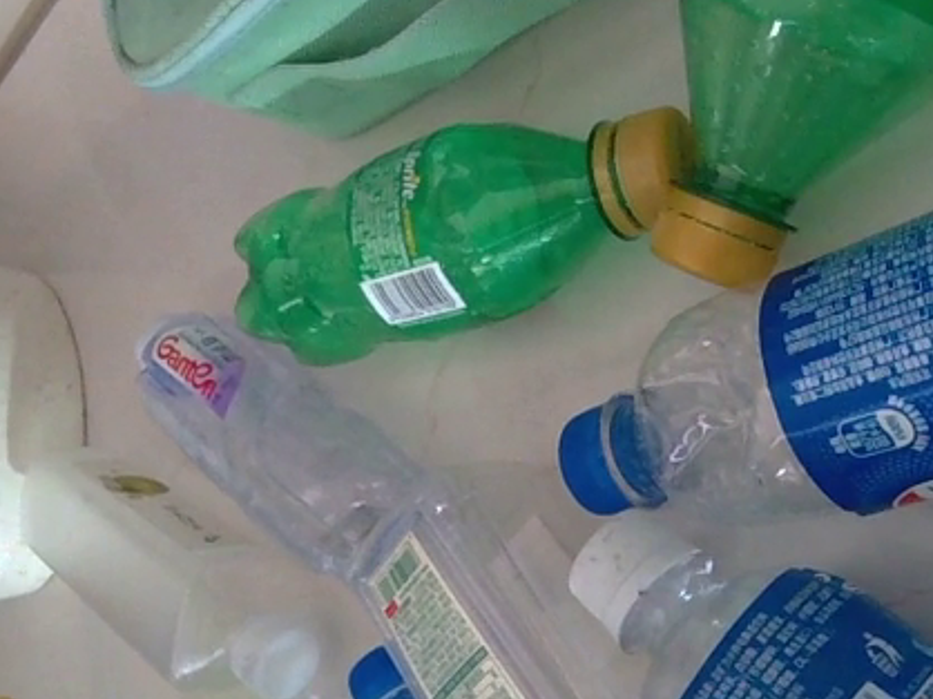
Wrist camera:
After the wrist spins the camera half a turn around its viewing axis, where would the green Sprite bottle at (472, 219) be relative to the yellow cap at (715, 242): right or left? Right
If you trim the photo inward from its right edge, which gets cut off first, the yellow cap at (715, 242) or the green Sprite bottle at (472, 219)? The yellow cap
